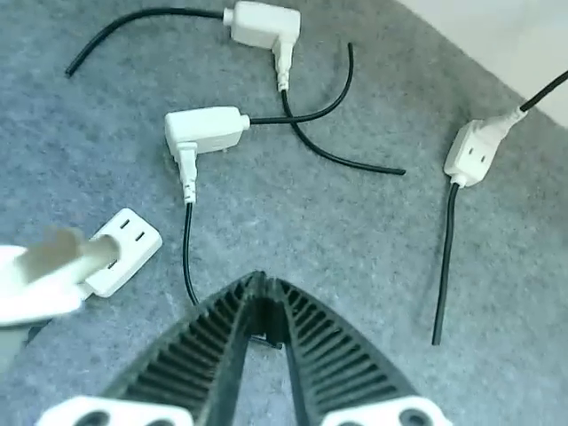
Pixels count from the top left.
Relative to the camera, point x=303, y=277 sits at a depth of 11 inches.
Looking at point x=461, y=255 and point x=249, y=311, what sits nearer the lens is point x=249, y=311.
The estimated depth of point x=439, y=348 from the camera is 12 inches.
